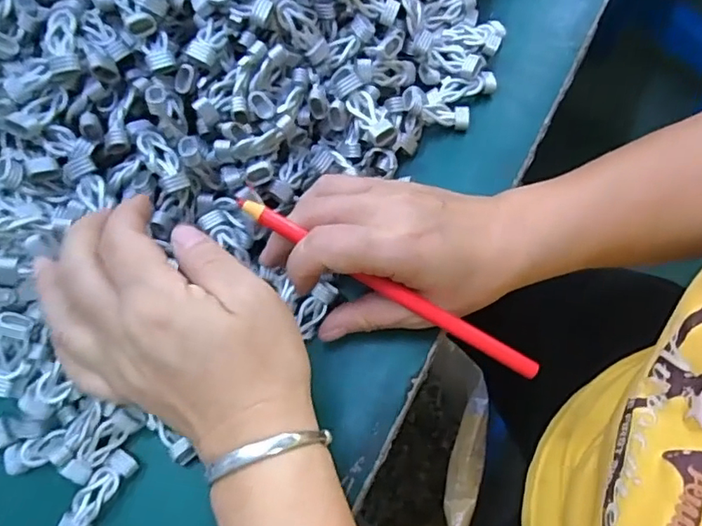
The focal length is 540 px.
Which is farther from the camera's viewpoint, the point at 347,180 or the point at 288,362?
the point at 347,180

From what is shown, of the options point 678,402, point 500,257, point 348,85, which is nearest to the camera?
point 678,402

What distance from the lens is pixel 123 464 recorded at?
11.04 inches

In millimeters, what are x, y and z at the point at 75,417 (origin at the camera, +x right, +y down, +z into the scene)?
(-142, 80, 287)

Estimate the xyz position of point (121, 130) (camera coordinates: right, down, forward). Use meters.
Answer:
(-0.120, -0.070, 0.299)

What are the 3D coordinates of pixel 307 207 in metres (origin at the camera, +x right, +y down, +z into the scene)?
(-0.021, -0.028, 0.276)

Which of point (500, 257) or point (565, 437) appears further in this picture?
point (565, 437)

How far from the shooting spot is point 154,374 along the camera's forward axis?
22.4 centimetres

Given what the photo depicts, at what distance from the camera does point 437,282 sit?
0.843ft

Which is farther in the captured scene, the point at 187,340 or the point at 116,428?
the point at 116,428

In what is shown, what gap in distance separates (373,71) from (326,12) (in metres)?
0.04

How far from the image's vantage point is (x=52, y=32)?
0.30 meters

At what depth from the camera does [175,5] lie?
31.2 cm

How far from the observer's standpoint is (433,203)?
0.890 feet

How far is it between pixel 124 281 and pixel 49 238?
81mm

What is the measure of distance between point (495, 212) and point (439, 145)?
0.08 metres

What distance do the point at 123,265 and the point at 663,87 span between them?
1114 millimetres

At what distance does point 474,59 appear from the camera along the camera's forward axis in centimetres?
34.3

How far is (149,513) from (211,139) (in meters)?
0.21

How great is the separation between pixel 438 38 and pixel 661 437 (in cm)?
27.0

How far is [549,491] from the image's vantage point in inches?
13.31

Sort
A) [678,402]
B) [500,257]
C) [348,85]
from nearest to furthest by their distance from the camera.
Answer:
[678,402] → [500,257] → [348,85]

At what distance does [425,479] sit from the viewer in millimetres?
719
